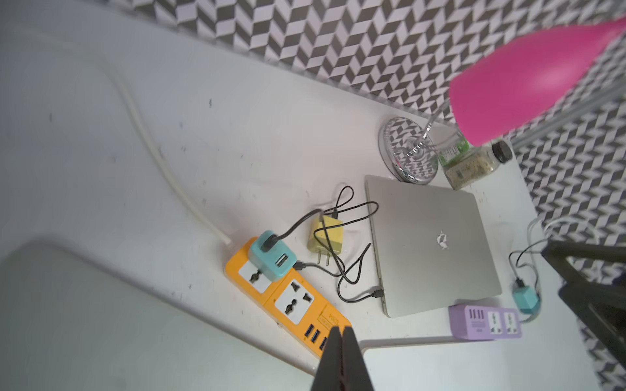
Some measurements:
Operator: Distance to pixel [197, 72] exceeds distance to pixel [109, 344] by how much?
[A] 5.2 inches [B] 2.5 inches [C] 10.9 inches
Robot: [A]
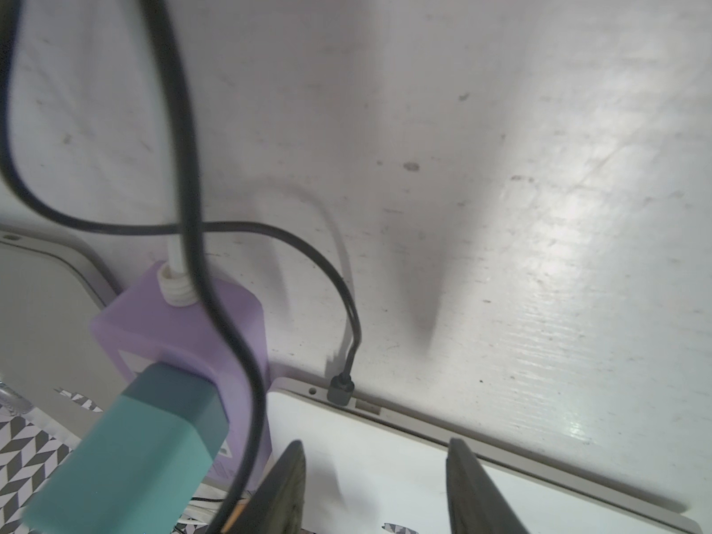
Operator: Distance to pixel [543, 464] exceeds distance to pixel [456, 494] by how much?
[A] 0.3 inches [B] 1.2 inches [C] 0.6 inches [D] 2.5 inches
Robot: [D]
